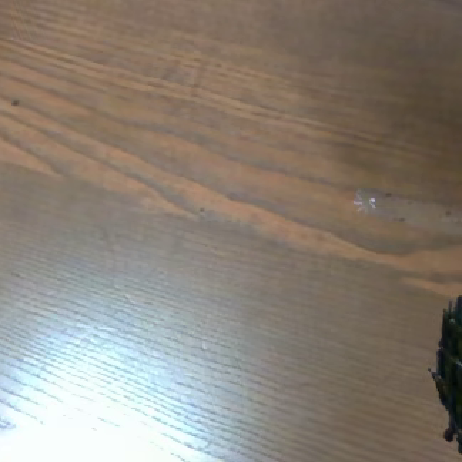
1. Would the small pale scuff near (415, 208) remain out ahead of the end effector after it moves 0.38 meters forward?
No
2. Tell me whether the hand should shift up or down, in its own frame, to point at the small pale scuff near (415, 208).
Down
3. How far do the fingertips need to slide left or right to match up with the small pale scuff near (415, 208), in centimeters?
14.8 centimeters to the right
